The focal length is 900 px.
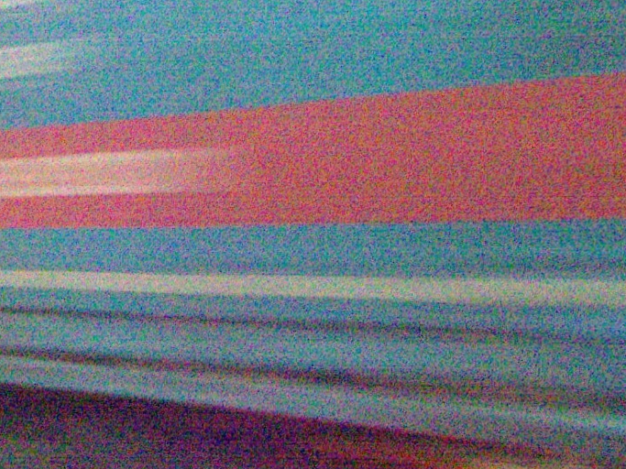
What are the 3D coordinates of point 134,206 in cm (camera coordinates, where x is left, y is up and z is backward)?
(49, 7, -244)

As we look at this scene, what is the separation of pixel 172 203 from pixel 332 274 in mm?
524

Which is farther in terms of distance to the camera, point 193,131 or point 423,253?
point 193,131

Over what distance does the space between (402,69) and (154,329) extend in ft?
3.05

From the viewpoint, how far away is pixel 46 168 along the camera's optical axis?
2545 millimetres

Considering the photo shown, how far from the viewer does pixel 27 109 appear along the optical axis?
2.59 metres

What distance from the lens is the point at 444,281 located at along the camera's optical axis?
7.05 feet

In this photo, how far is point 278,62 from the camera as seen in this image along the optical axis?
229cm

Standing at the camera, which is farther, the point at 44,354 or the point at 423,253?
the point at 44,354

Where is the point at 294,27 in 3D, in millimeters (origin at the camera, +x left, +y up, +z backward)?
(50, 493, -2249)

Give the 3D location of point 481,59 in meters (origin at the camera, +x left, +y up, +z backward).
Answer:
(-0.36, 0.37, -2.10)

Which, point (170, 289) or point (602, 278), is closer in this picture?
point (602, 278)

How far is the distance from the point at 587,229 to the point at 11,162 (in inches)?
62.4

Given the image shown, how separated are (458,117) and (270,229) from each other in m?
0.52

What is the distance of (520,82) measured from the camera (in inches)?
81.0

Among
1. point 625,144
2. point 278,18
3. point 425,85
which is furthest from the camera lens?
point 278,18

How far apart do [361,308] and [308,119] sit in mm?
460

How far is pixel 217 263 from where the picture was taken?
2348mm

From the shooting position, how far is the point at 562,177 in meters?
2.04

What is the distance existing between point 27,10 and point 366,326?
1350mm

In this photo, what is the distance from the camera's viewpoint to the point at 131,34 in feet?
8.02

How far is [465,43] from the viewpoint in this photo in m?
2.12

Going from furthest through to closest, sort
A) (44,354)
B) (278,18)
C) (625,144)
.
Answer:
(44,354)
(278,18)
(625,144)
